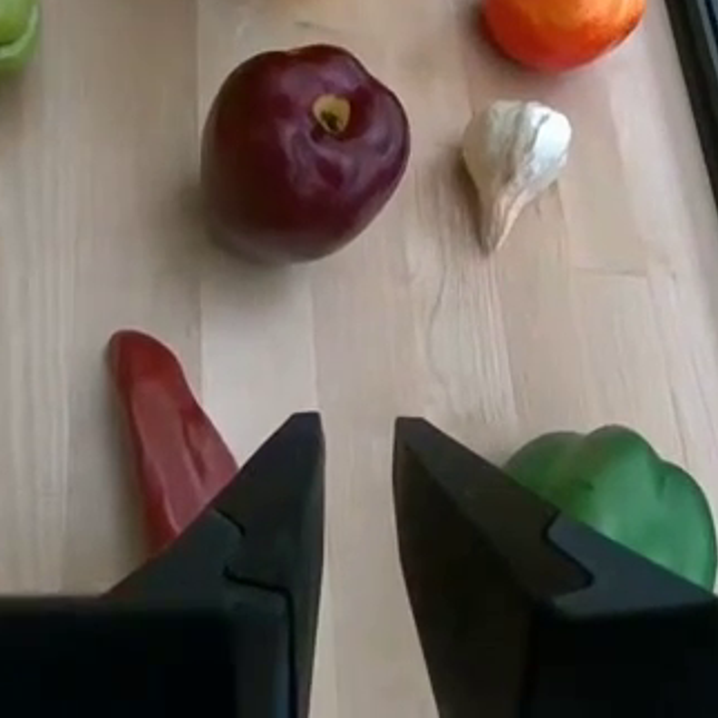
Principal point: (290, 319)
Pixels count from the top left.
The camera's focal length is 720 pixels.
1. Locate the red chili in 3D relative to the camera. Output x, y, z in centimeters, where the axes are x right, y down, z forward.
(-3.5, 4.6, 23.0)
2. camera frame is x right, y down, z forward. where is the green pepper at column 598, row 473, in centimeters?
(10.4, 5.3, 24.7)
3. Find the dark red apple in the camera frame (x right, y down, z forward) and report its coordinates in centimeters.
(0.3, -6.3, 23.0)
